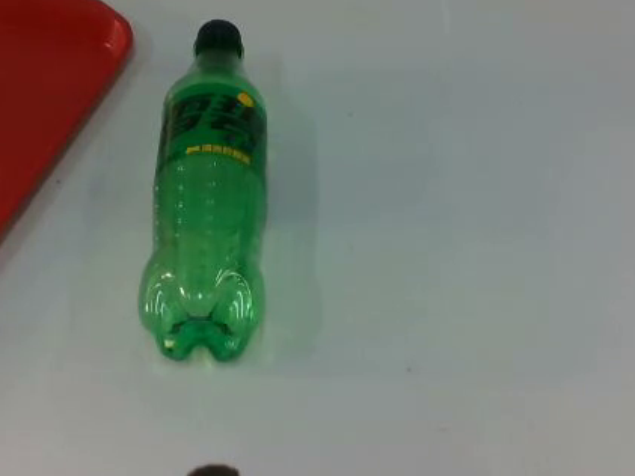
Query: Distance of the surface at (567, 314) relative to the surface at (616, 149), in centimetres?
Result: About 13.4 centimetres apart.
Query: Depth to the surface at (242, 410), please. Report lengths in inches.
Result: I'd estimate 17.6 inches.
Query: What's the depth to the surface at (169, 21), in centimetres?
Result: 66.2 centimetres or so.
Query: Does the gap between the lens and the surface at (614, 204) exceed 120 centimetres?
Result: no
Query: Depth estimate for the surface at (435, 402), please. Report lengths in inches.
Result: Roughly 17.7 inches.
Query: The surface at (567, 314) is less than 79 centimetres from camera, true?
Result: yes
